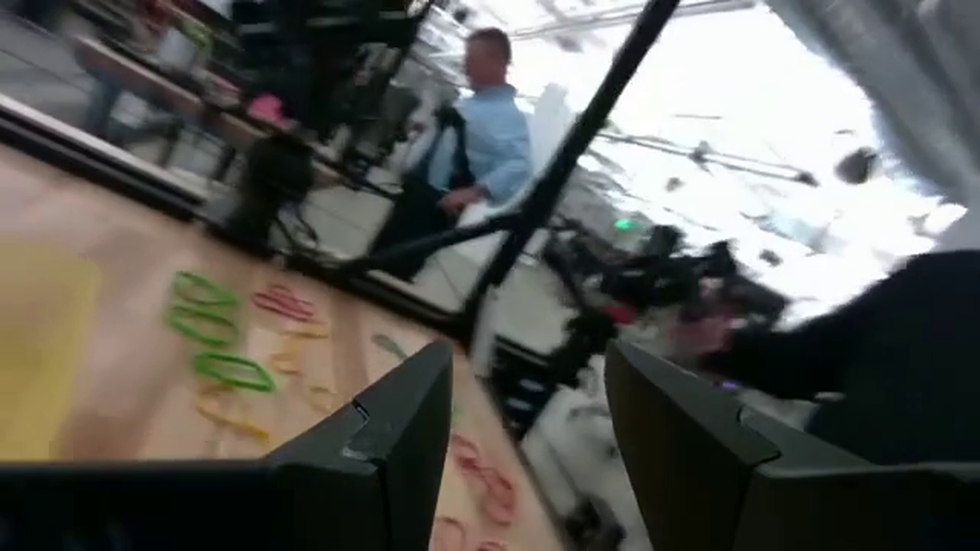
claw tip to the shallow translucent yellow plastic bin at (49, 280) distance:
376 mm.
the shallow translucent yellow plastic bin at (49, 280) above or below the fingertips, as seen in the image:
Above.
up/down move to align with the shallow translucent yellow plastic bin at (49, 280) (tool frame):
Down by 57 mm.
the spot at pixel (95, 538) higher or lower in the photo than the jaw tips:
Lower.
